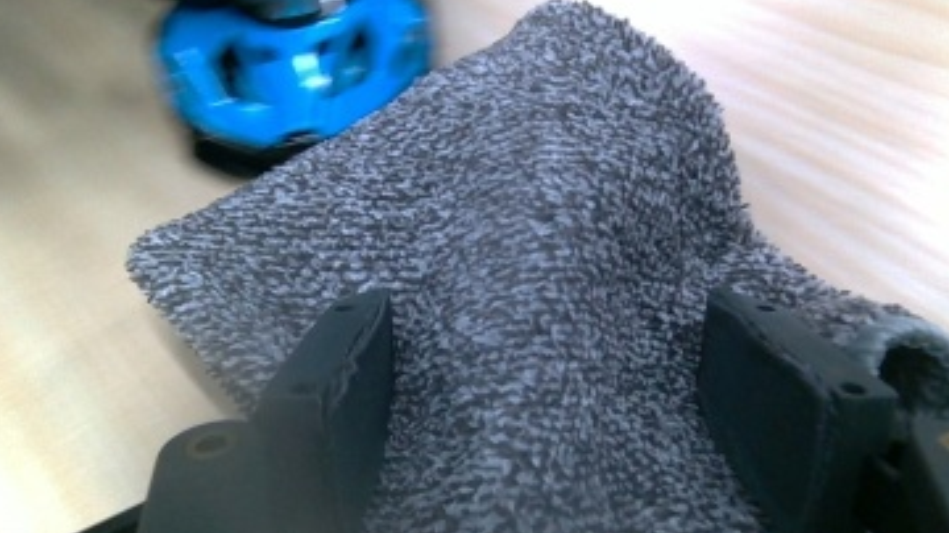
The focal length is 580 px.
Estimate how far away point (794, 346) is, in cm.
7.5
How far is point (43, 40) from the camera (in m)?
0.170
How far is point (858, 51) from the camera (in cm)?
15.5
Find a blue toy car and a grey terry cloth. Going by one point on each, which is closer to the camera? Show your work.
Blue toy car: at (278, 75), depth ≈ 12.9 cm
Grey terry cloth: at (523, 199), depth ≈ 9.9 cm
Depths: 9.9 < 12.9
Answer: grey terry cloth
